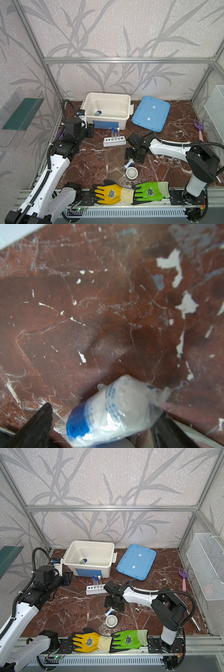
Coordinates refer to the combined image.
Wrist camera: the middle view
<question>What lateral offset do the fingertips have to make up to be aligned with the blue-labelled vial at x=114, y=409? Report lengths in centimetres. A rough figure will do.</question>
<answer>1 cm to the right</answer>
